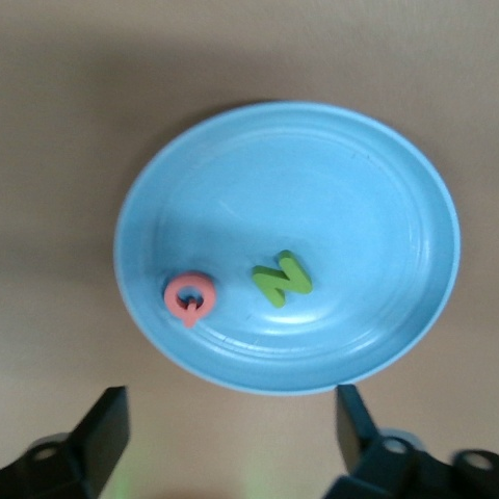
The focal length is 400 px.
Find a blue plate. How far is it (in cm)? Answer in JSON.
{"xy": [319, 182], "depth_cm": 22.6}
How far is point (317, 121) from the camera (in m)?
0.200
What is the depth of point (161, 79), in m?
0.205
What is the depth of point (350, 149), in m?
0.211
